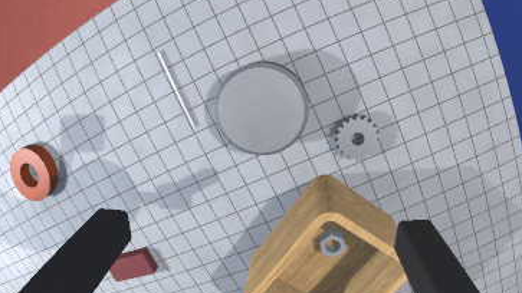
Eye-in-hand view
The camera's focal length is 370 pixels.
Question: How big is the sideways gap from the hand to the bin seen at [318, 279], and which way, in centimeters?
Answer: 4.2cm right

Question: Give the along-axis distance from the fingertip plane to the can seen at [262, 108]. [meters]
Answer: 0.198m

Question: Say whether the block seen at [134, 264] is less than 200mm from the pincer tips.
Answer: No

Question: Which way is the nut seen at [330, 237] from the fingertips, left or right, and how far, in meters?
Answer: 0.052m right

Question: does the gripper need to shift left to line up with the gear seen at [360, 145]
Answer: No

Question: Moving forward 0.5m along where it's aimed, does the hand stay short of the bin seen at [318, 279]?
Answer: No

